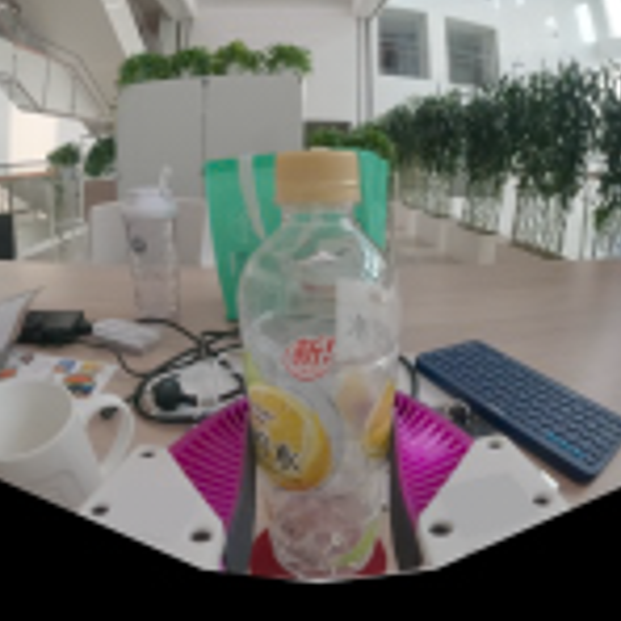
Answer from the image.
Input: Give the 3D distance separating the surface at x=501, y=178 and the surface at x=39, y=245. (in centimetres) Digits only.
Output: 557.1
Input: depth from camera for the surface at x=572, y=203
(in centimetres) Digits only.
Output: 216.3
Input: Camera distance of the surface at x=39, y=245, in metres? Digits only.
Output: 3.927
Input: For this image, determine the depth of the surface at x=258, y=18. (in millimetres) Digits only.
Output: 6266
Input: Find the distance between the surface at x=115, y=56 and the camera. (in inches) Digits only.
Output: 192.8
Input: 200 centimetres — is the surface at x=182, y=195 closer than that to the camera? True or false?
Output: False
